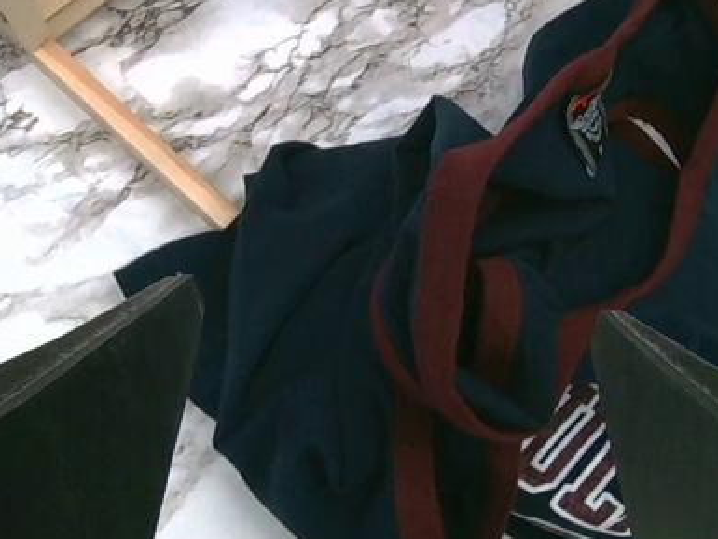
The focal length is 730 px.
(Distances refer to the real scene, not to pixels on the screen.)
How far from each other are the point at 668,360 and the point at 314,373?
0.20 m

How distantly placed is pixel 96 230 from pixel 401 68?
18.5 cm

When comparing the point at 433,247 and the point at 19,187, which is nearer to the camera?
the point at 433,247

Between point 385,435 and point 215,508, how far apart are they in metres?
0.10

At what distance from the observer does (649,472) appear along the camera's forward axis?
114mm

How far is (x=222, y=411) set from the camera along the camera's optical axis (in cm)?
31.3

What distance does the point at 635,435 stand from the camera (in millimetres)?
121

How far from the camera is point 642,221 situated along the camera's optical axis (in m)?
0.36

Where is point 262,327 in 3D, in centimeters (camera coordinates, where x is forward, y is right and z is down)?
(30.9, -4.0, 2.4)

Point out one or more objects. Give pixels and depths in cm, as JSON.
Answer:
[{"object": "marble table", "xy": [286, 27], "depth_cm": 40.4}]

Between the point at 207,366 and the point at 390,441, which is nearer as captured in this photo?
the point at 390,441

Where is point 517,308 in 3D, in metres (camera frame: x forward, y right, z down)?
(0.262, 0.058, 0.014)

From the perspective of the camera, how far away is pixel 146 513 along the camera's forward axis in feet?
0.43

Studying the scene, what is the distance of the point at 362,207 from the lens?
0.31m

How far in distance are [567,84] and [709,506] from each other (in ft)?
0.73

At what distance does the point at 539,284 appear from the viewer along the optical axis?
0.952ft

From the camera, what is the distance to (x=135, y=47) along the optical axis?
1.270 feet

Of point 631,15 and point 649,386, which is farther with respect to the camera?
point 631,15
